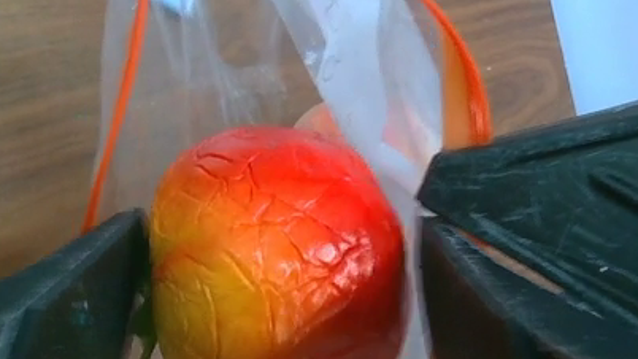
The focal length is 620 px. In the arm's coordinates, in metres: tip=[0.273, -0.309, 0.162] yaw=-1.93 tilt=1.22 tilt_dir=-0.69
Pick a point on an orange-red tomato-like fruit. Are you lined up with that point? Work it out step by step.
Orange-red tomato-like fruit: pixel (280, 247)
Spot straight below the gripper: (279, 231)
Offset right in the picture ~ -0.019 m
Offset up in the picture ~ -0.005 m
Picture right, in the arm's axes = (cos(yaw), sin(yaw)) = (cos(-1.93), sin(-1.93)) = (-0.352, -0.936)
Picture up, in the arm's axes = (-sin(yaw), cos(yaw)) = (0.936, -0.352)
Move = offset right * picture right + offset up * picture up = -0.019 * (-0.352, -0.936) + (-0.005) * (0.936, -0.352) = (0.002, 0.020) m
Goal = tip + move = (0.273, -0.309) + (0.002, 0.020) = (0.275, -0.289) m
Distance to move = sqrt(0.002**2 + 0.020**2) = 0.02010 m
Lined up (within 0.02 m)? 0.02010 >= 0.02, so no
